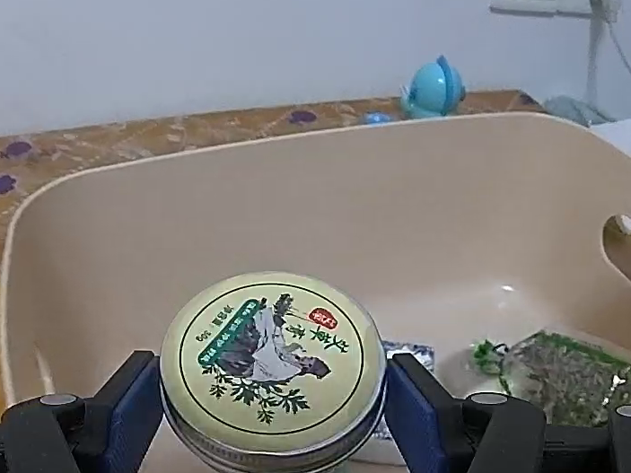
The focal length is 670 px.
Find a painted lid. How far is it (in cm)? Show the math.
Location: (275, 363)
Endpoints: (162, 376), (383, 376)
Size in the image = 383 - 162 = 221 px
Actual size ~ 4.5 cm
Depth = focal length * actual size / size in the image = 670 * 4.5 / 221 = 13.6 cm
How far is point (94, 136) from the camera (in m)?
0.551
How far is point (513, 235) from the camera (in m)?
0.378
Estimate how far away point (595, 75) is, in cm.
70.9
